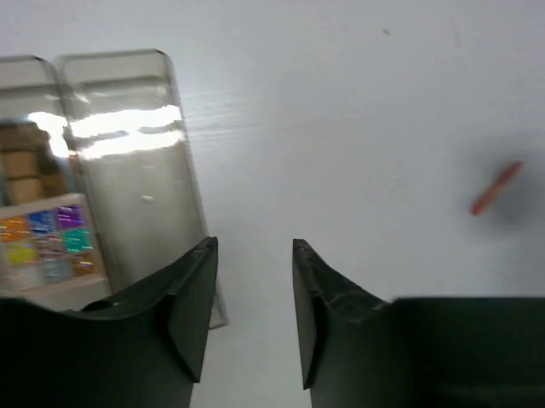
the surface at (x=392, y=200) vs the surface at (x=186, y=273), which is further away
surface at (x=392, y=200)
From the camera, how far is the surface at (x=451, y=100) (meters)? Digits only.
0.428
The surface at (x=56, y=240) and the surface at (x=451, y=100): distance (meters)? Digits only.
0.466
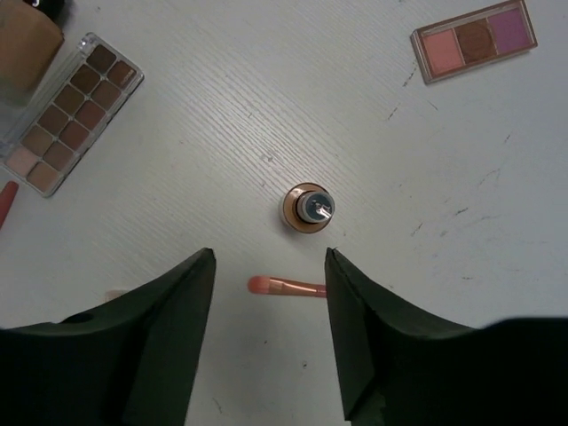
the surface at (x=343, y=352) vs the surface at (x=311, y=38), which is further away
surface at (x=311, y=38)
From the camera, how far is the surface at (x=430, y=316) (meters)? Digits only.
0.080
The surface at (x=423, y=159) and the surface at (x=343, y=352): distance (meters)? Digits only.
0.241
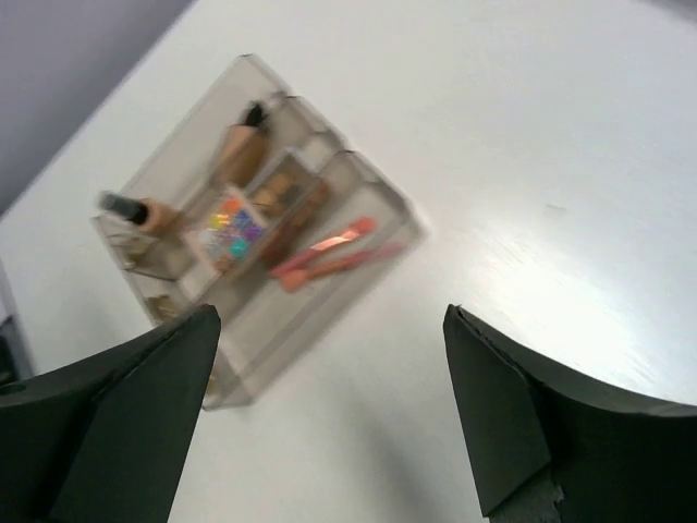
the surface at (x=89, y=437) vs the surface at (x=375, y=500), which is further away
surface at (x=375, y=500)
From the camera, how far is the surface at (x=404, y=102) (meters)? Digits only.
0.400
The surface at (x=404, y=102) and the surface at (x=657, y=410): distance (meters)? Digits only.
0.382
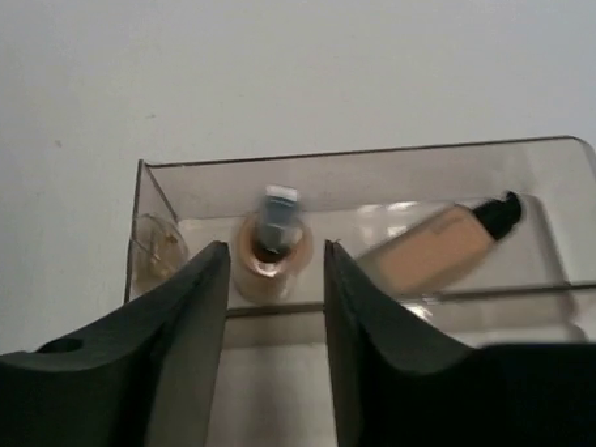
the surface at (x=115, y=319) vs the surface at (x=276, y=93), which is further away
surface at (x=276, y=93)
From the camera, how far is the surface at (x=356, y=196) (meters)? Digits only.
0.305
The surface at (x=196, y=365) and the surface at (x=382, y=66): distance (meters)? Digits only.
0.292
